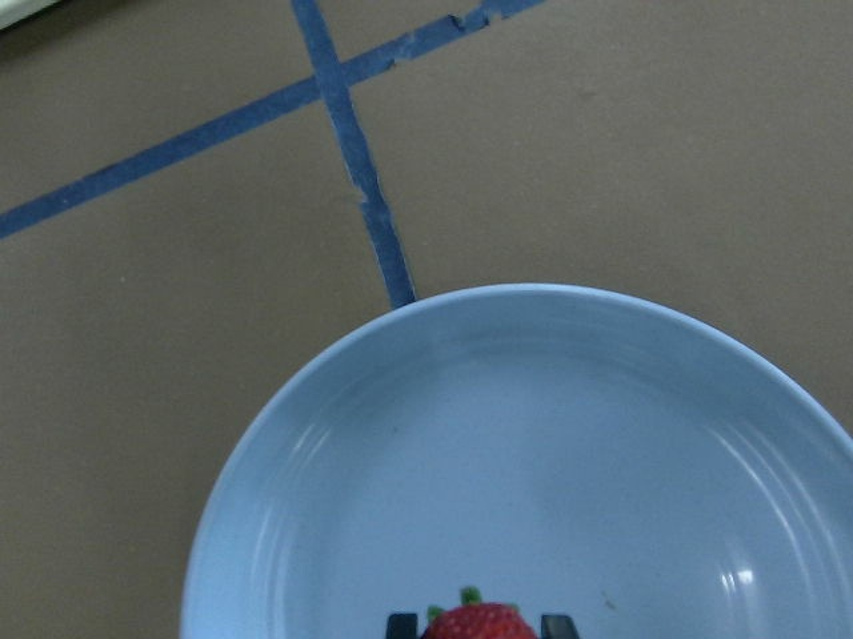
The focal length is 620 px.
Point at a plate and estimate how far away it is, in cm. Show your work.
Pixel: (573, 451)
Edge pixels: (517, 285), (517, 602)
Apparent size = 602 - 285 = 317 px
Actual size ~ 9.6 cm
Depth = focal length * actual size / apparent size = 620 * 9.6 / 317 = 18.8 cm
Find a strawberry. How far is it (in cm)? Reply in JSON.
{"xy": [477, 619], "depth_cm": 14.2}
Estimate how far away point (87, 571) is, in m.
0.220
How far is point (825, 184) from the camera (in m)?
0.186
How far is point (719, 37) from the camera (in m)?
0.197
